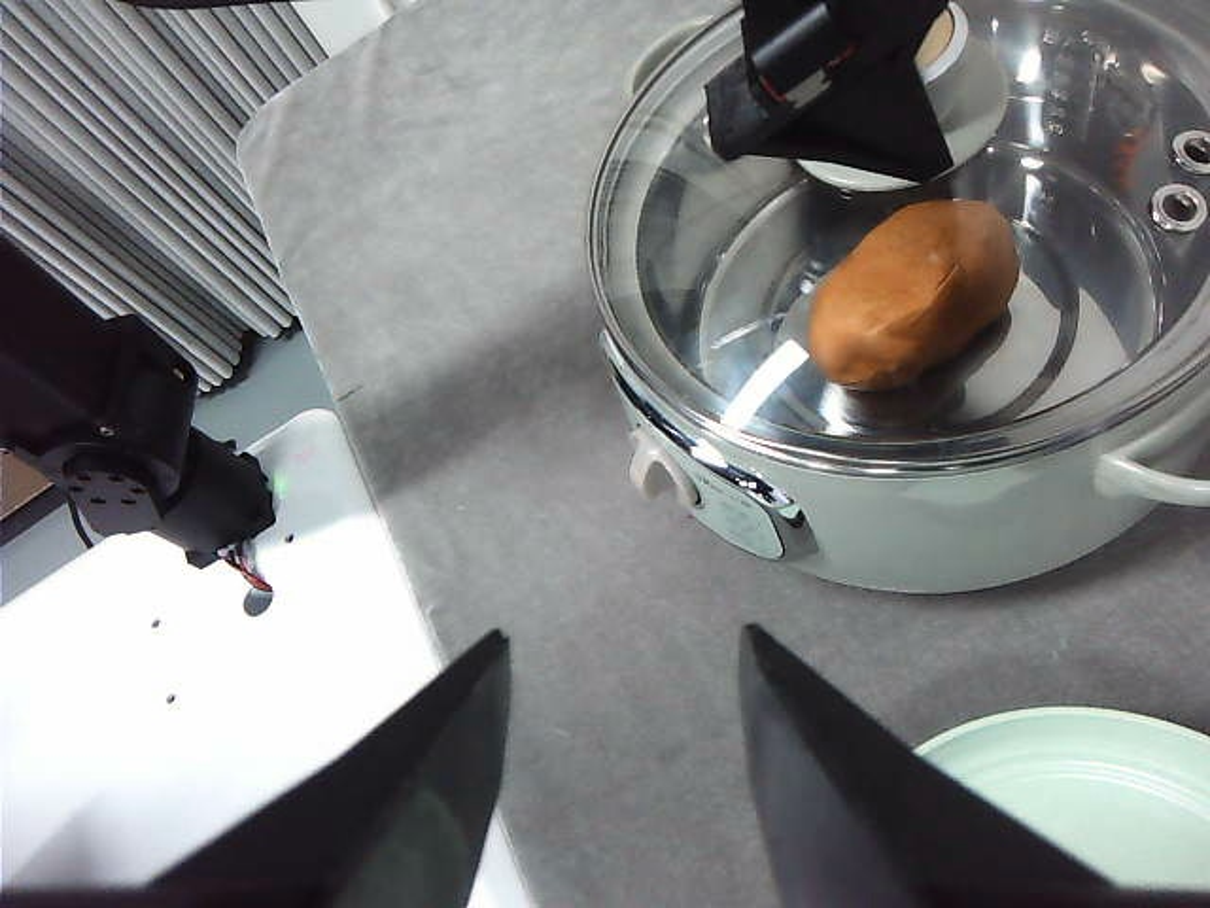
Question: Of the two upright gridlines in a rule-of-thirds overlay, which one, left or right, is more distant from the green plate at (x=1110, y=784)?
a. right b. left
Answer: b. left

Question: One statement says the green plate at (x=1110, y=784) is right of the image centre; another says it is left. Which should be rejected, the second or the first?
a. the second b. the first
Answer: a. the second

